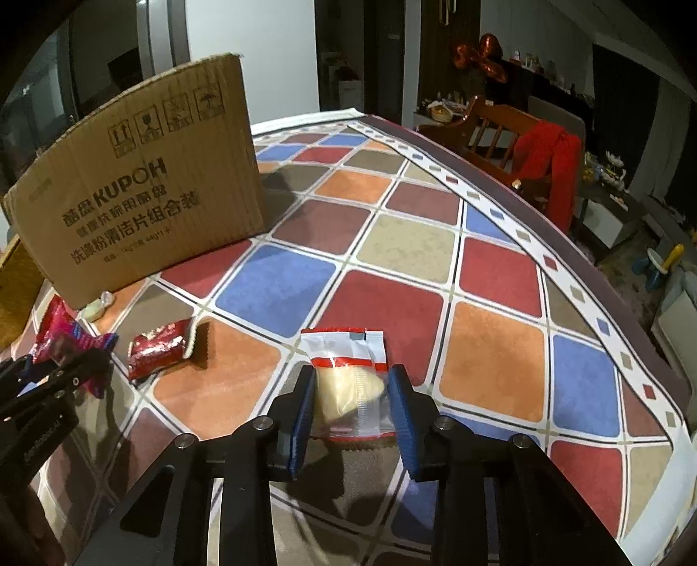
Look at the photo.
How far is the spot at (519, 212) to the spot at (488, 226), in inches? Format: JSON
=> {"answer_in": 2.5}
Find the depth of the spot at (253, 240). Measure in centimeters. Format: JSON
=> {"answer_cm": 20.9}
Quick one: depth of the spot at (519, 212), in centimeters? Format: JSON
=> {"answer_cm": 23.8}
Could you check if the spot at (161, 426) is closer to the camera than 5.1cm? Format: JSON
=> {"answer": false}
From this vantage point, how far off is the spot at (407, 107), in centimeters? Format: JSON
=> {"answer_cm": 206.0}
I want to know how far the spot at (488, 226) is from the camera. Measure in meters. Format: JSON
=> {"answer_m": 0.220}
